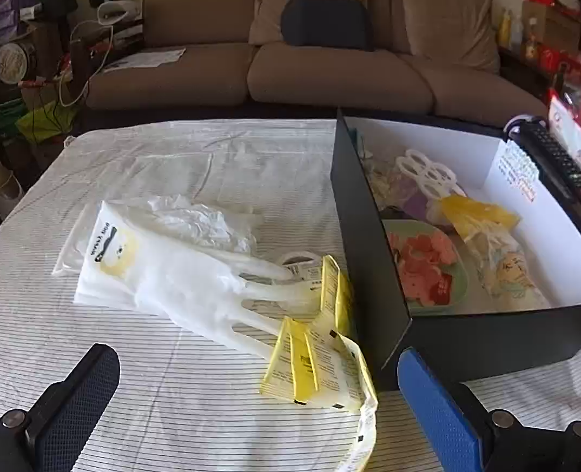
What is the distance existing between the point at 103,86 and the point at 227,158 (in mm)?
819

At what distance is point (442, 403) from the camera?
0.079 metres

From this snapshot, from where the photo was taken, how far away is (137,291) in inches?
12.13

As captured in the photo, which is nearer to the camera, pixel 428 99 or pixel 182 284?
pixel 182 284

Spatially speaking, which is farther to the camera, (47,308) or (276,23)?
(276,23)

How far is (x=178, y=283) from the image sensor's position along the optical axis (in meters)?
0.302

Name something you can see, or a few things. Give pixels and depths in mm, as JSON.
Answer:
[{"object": "black box", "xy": [374, 260], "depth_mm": 265}, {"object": "white glove", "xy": [196, 281], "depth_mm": 301}, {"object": "sofa", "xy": [315, 65], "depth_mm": 1031}]

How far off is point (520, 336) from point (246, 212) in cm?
34.8

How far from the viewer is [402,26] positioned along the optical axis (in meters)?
1.309

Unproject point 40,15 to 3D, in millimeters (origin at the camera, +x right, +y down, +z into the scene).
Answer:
(-1261, -1195, 1084)

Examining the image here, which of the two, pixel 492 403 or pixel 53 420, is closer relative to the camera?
pixel 53 420

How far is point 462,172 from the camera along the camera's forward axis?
0.489 metres

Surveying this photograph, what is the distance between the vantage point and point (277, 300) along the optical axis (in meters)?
0.300

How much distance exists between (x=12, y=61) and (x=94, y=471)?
73.71 inches

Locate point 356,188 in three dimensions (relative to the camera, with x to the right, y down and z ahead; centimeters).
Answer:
(6.7, -4.8, 33.4)

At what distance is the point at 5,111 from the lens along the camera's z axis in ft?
3.615

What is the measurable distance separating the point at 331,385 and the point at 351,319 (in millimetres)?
66

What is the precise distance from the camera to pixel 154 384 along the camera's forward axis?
258mm
